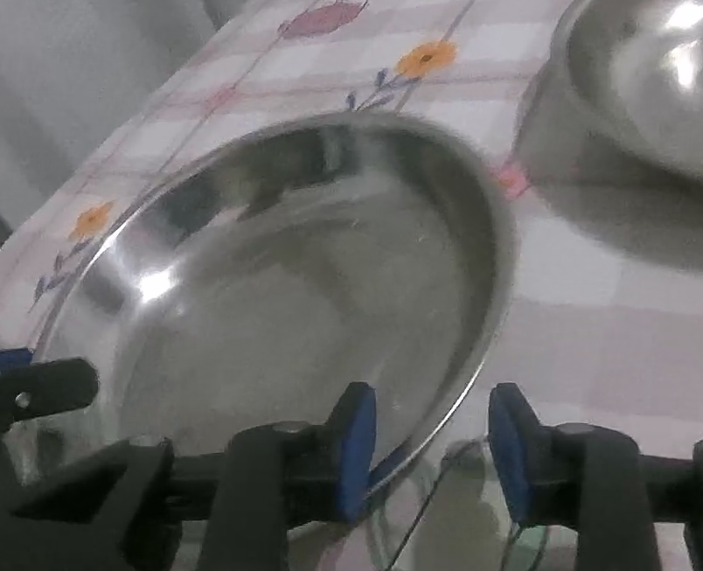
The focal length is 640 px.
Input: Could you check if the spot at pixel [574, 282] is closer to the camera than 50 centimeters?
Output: yes
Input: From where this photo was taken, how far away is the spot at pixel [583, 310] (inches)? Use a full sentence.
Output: The z-distance from the camera to the spot at pixel [583, 310] is 8.1 inches.
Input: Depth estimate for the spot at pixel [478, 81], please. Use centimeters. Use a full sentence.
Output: The estimated depth of the spot at pixel [478, 81] from the camera is 31.9 centimeters.
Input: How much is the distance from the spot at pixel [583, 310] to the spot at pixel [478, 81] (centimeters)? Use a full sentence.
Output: The spot at pixel [478, 81] lies at a distance from the spot at pixel [583, 310] of about 16.1 centimeters.
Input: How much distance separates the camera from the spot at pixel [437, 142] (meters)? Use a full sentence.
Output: Seen from the camera, the spot at pixel [437, 142] lies at a depth of 0.216 meters.
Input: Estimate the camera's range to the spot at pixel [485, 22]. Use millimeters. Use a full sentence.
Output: The spot at pixel [485, 22] sits 359 millimeters from the camera.
